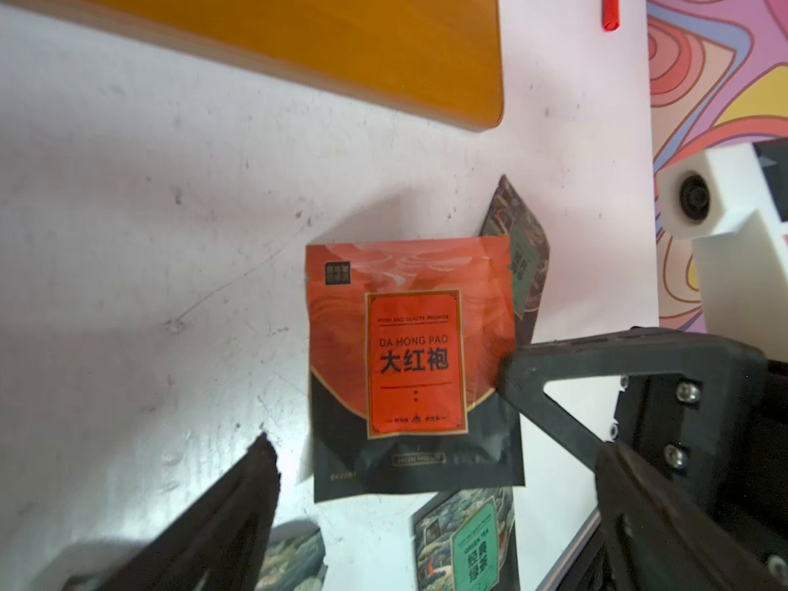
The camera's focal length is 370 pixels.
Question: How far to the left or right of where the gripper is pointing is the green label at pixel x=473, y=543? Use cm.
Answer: Right by 2.0 cm

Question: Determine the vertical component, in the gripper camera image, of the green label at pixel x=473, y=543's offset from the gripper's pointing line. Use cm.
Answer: Down by 13.3 cm

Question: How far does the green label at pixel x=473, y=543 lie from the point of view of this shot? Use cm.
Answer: Approx. 20.0 cm

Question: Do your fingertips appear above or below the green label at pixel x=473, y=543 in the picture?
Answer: Above

